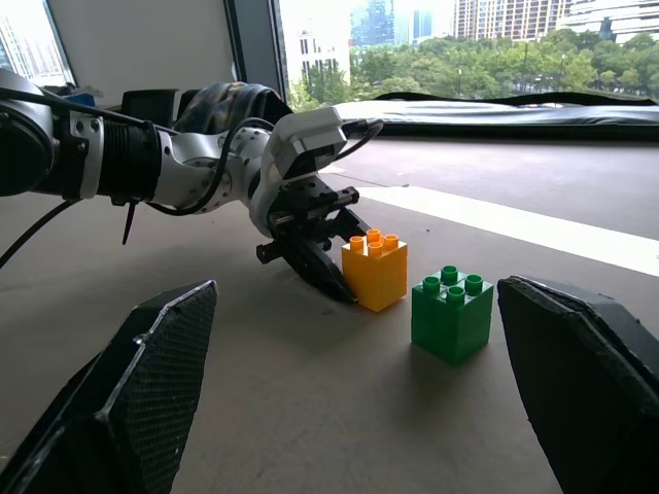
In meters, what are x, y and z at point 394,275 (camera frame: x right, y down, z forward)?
(0.048, 0.019, 0.268)

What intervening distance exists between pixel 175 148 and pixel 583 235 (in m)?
0.34

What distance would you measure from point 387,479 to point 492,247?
0.727 ft

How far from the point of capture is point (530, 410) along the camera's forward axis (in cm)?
8.5

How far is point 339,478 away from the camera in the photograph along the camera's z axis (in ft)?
0.56

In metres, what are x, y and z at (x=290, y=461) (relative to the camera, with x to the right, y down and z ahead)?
(-0.014, 0.095, 0.179)

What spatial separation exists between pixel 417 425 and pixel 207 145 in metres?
0.26

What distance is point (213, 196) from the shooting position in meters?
0.34

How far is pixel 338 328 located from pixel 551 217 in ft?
0.79

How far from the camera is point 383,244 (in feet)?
0.87

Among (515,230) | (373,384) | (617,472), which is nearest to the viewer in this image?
(617,472)

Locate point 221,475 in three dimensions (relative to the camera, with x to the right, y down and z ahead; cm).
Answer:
(-4.4, 10.0, 17.6)

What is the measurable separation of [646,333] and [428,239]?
0.29 m

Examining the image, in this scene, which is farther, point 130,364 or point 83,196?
point 83,196

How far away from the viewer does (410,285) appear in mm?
294

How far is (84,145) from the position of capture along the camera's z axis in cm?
27.7

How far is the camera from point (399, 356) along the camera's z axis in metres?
0.23

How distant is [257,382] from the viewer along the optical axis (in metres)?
0.22

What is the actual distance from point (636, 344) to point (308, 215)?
25.6 cm

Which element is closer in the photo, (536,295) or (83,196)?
(536,295)

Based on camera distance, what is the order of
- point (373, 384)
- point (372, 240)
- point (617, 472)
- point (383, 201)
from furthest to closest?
1. point (383, 201)
2. point (372, 240)
3. point (373, 384)
4. point (617, 472)

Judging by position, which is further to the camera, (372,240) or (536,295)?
(372,240)

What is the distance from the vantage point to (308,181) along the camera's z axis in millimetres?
322
